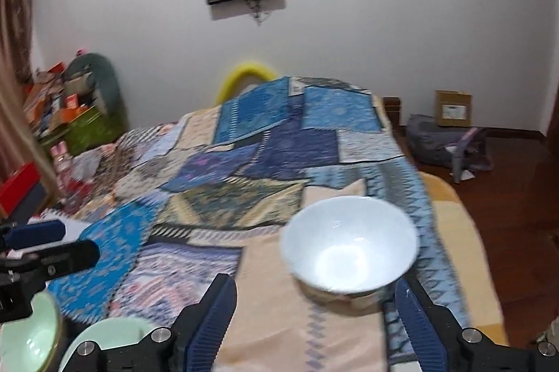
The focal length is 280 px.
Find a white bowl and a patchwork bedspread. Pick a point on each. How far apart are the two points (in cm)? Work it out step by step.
White bowl: pixel (349, 248), depth ≈ 33.2 cm
Patchwork bedspread: pixel (272, 164), depth ≈ 53.6 cm
Offset across the image ≈ 18.3 cm
Depth offset = 53.6 − 33.2 = 20.4 cm
Straight-line distance = √(offset across the image² + depth offset²) = √(18.3² + 20.4²) = 27.4 cm
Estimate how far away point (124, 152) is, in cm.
92.3
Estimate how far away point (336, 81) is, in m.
0.77
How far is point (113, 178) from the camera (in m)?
0.87
